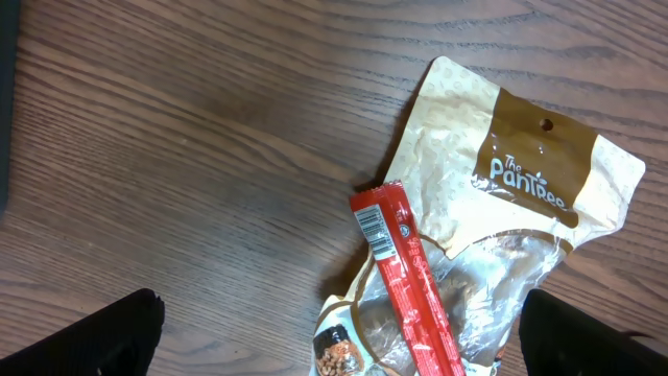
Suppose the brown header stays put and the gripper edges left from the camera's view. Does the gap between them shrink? No
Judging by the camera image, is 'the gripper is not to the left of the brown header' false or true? False
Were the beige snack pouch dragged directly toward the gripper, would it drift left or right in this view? Left
